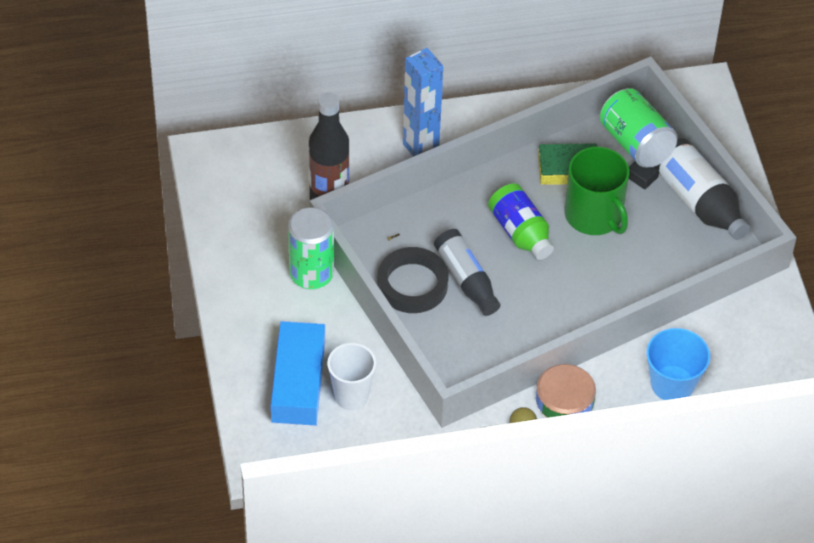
To grasp the roll of tape at (x=416, y=259), what opening width is needed? A rough figure will do.
=> 0.1 metres
Does the bottle at (x=703, y=189) measure less than 0.1 metres from side to side? (yes/no)
=> Yes
What distance separates the bottle at (x=703, y=189) from the camera? A rough figure will do.
=> 3.8 metres
Estimate depth: the roll of tape at (x=416, y=259). A rough figure will do.
=> 3.8 metres
